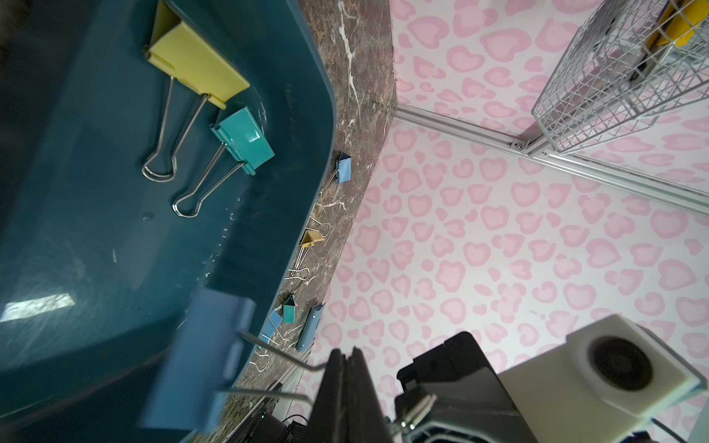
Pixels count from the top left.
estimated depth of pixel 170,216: 16.5 centimeters
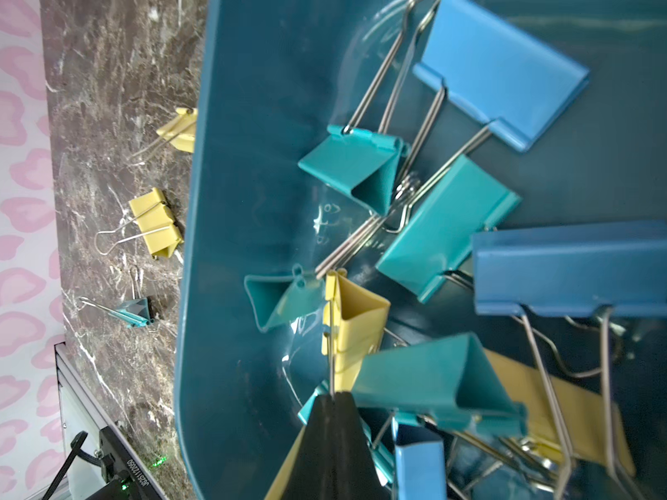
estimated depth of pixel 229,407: 15.0 centimeters
